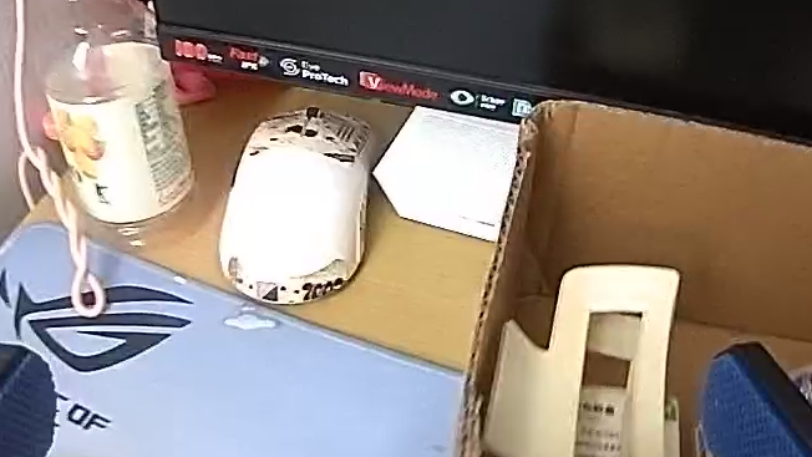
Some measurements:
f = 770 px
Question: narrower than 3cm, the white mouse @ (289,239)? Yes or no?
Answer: no

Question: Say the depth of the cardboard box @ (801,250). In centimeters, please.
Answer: 25.7

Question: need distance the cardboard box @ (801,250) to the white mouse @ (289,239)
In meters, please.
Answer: 0.205

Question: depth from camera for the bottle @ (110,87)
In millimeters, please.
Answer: 301

